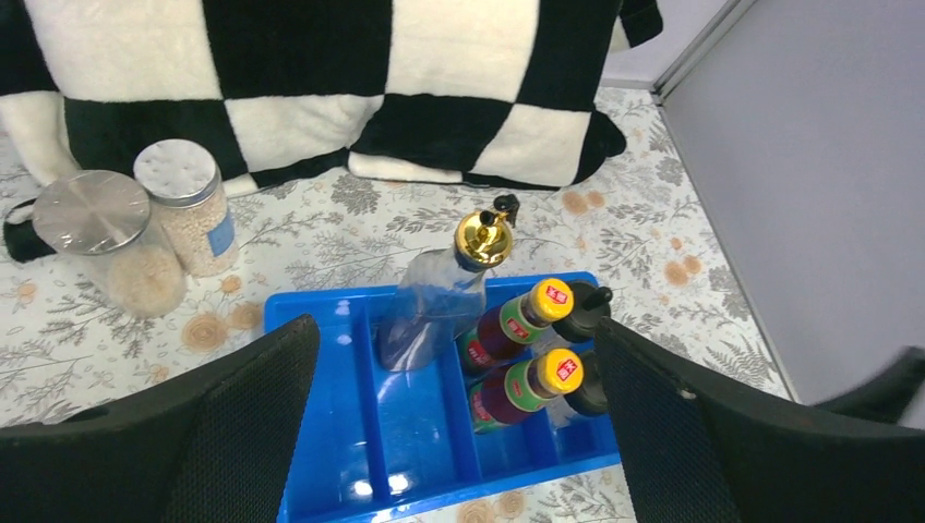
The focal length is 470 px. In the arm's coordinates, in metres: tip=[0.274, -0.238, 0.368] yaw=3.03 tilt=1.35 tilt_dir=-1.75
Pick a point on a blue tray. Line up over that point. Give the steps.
Blue tray: pixel (371, 440)
Going straight down, the gripper lands at: (347, 441)
Error right in the image ≈ 0.020 m
Error up in the image ≈ -0.001 m
Image right, in the arm's axes = (cos(yaw), sin(yaw)) = (cos(3.03), sin(3.03)) = (-0.994, 0.111)
Image up, in the arm's axes = (-sin(yaw), cos(yaw)) = (-0.111, -0.994)
Move = error right * image right + error up * image up = 0.020 * (-0.994, 0.111) + (-0.001) * (-0.111, -0.994) = (-0.020, 0.003) m
Goal = tip + move = (0.274, -0.238) + (-0.020, 0.003) = (0.254, -0.235) m
Distance to move = sqrt((-0.020)^2 + 0.003^2) = 0.02022 m
Lined up before moving (within 0.02 m)? 0.02022 >= 0.02, so no
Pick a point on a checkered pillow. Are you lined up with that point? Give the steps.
Checkered pillow: pixel (406, 89)
Going straight down, the gripper lands at: (347, 441)
Error right in the image ≈ 0.007 m
Error up in the image ≈ 0.316 m
Image right, in the arm's axes = (cos(yaw), sin(yaw)) = (cos(3.03), sin(3.03)) = (-0.994, 0.111)
Image up, in the arm's axes = (-sin(yaw), cos(yaw)) = (-0.111, -0.994)
Move = error right * image right + error up * image up = 0.007 * (-0.994, 0.111) + 0.316 * (-0.111, -0.994) = (-0.042, -0.313) m
Goal = tip + move = (0.274, -0.238) + (-0.042, -0.313) = (0.232, -0.551) m
Distance to move = sqrt((-0.042)^2 + (-0.313)^2) = 0.316 m
Lined up (within 0.02 m)? 0.316 >= 0.02, so no
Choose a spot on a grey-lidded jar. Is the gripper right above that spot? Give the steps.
Grey-lidded jar: pixel (178, 174)
Going straight down, the gripper lands at: (347, 441)
Error right in the image ≈ -0.163 m
Error up in the image ≈ 0.174 m
Image right, in the arm's axes = (cos(yaw), sin(yaw)) = (cos(3.03), sin(3.03)) = (-0.994, 0.111)
Image up, in the arm's axes = (-sin(yaw), cos(yaw)) = (-0.111, -0.994)
Move = error right * image right + error up * image up = -0.163 * (-0.994, 0.111) + 0.174 * (-0.111, -0.994) = (0.143, -0.191) m
Goal = tip + move = (0.274, -0.238) + (0.143, -0.191) = (0.417, -0.429) m
Distance to move = sqrt(0.143^2 + (-0.191)^2) = 0.239 m
Lined up (within 0.02 m)? 0.239 >= 0.02, so no
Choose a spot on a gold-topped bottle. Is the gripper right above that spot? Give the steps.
Gold-topped bottle: pixel (437, 302)
Going straight down, the gripper lands at: (347, 441)
Error right in the image ≈ 0.037 m
Error up in the image ≈ 0.077 m
Image right, in the arm's axes = (cos(yaw), sin(yaw)) = (cos(3.03), sin(3.03)) = (-0.994, 0.111)
Image up, in the arm's axes = (-sin(yaw), cos(yaw)) = (-0.111, -0.994)
Move = error right * image right + error up * image up = 0.037 * (-0.994, 0.111) + 0.077 * (-0.111, -0.994) = (-0.045, -0.072) m
Goal = tip + move = (0.274, -0.238) + (-0.045, -0.072) = (0.229, -0.310) m
Distance to move = sqrt((-0.045)^2 + (-0.072)^2) = 0.085 m
Lined up (within 0.02 m)? 0.085 >= 0.02, so no
